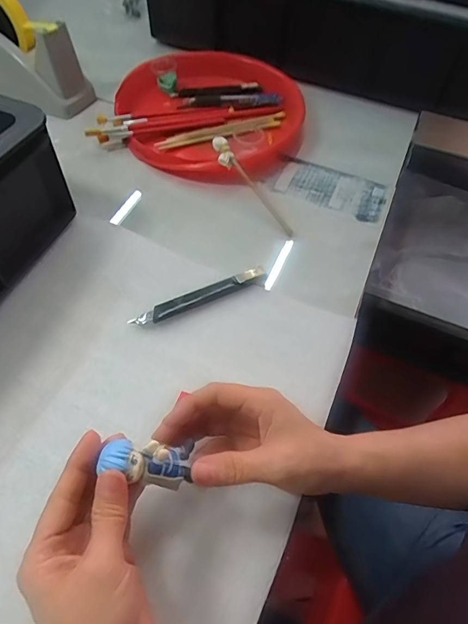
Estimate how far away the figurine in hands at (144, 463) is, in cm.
26.5
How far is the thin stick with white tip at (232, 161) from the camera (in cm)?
48.0
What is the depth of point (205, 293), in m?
0.402
